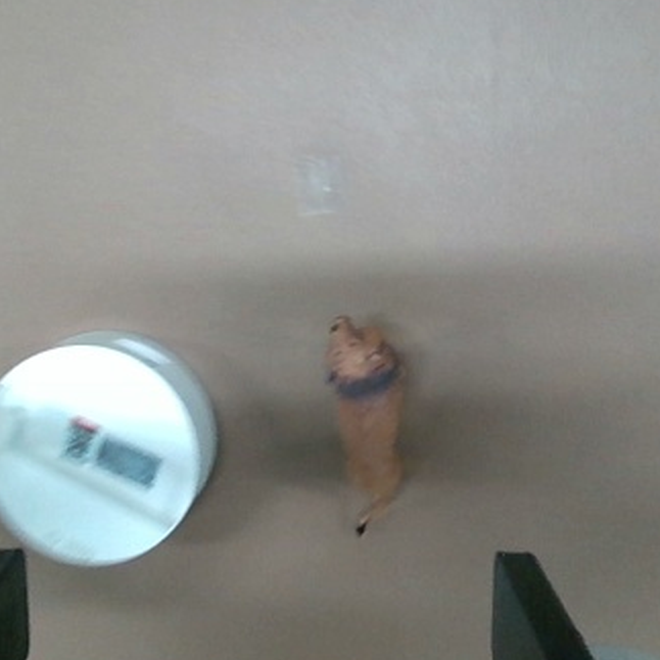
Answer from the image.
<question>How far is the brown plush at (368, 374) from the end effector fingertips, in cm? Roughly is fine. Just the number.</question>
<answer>18</answer>
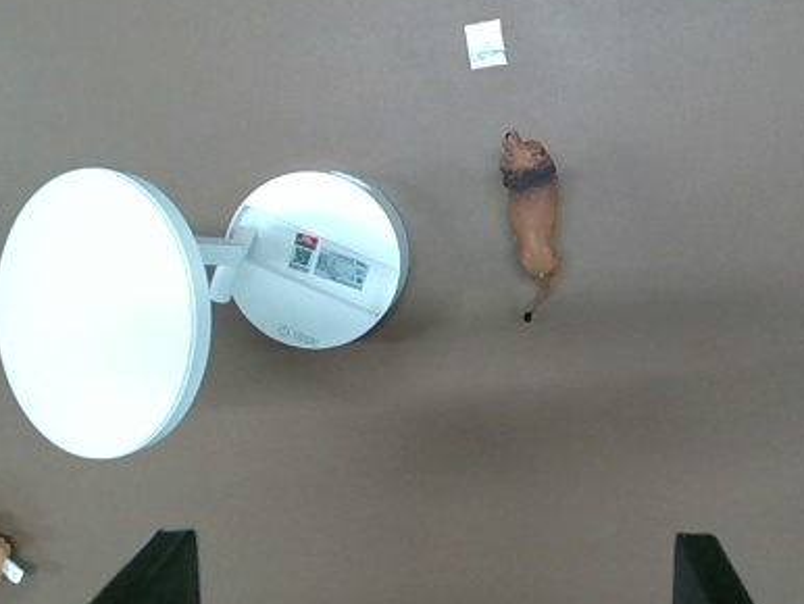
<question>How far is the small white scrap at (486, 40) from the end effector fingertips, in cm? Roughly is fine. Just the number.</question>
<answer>42</answer>
